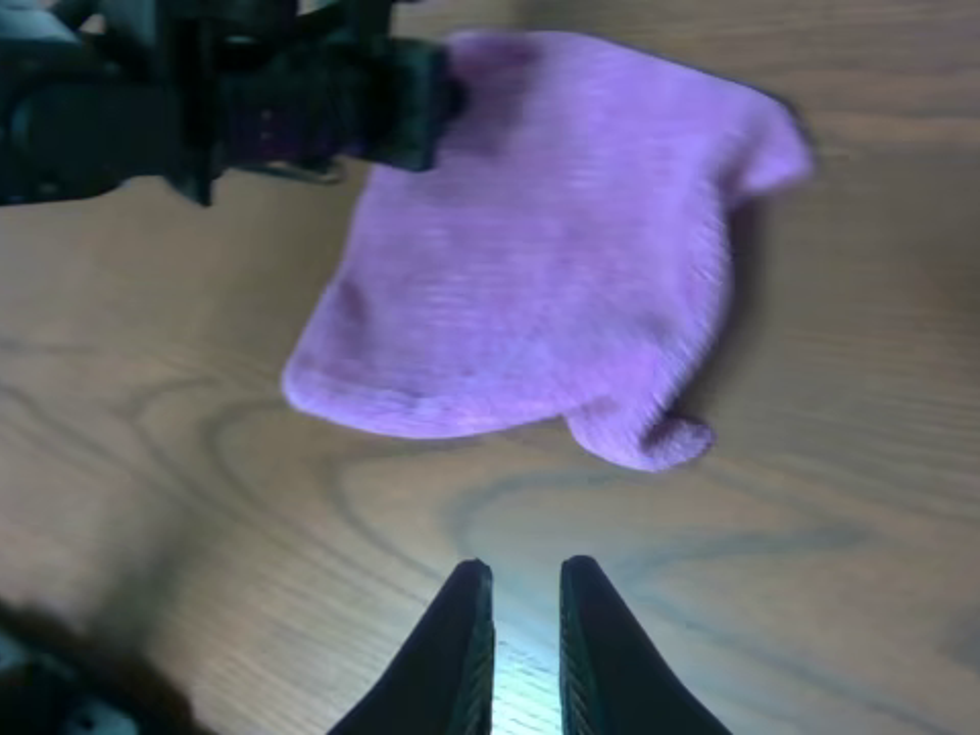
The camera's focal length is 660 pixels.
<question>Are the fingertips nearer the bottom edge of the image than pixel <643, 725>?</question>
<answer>no</answer>
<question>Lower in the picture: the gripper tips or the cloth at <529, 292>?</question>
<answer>the gripper tips</answer>
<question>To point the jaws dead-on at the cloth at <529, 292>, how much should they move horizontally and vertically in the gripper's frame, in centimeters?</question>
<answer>0.5 to the right and 4.6 down</answer>
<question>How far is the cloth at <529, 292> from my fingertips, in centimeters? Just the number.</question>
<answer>28.6</answer>
